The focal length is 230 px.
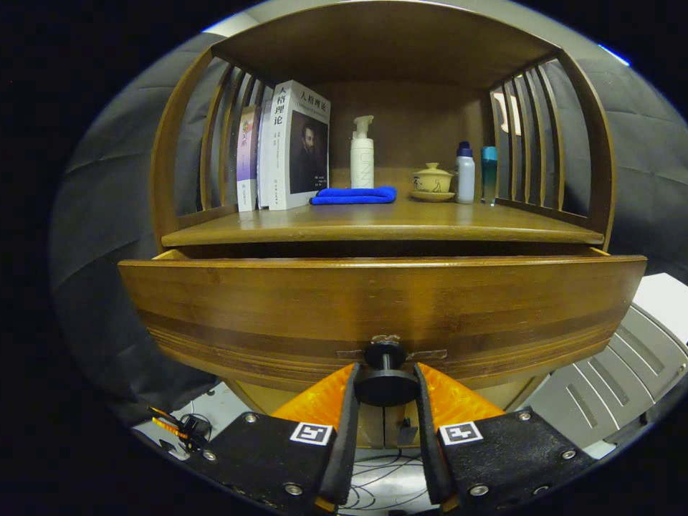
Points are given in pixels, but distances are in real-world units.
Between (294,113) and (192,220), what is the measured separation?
245 mm

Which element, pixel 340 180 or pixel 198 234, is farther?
pixel 340 180

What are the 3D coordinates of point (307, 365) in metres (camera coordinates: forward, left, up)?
(0.167, 0.032, -0.096)

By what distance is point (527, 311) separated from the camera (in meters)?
0.127

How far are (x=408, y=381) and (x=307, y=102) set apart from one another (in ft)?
1.550

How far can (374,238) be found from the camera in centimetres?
18.6

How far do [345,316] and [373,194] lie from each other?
10.81 inches

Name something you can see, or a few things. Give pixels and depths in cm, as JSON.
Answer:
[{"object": "countertop", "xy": [380, 223], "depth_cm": 19.4}, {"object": "saucer", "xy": [433, 197], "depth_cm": 37.8}, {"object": "white pump bottle", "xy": [362, 154], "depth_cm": 38.8}, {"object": "wooden drawer", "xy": [380, 308], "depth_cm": 14.1}, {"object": "folded blue cloth", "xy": [354, 195], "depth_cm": 37.2}]

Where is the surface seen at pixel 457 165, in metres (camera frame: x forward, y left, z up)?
(0.362, -0.198, 0.200)

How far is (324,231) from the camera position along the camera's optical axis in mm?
193

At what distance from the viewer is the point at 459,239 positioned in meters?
0.175

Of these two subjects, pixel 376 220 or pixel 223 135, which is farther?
pixel 223 135

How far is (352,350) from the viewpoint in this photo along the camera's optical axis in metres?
0.155

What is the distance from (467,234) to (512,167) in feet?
1.142

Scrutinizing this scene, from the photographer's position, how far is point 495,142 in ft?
1.297

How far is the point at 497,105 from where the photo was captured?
0.345 m

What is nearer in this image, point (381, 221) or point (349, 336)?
point (349, 336)

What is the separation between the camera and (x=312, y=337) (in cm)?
15.7
